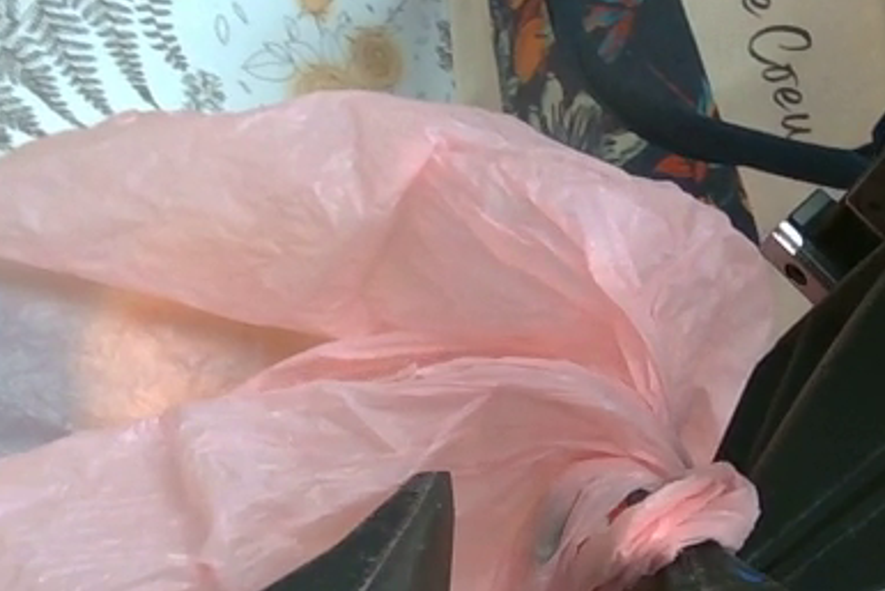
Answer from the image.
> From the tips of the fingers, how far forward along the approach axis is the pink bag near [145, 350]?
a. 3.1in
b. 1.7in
a. 3.1in
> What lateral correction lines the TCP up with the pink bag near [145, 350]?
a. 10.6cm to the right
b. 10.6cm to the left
b. 10.6cm to the left
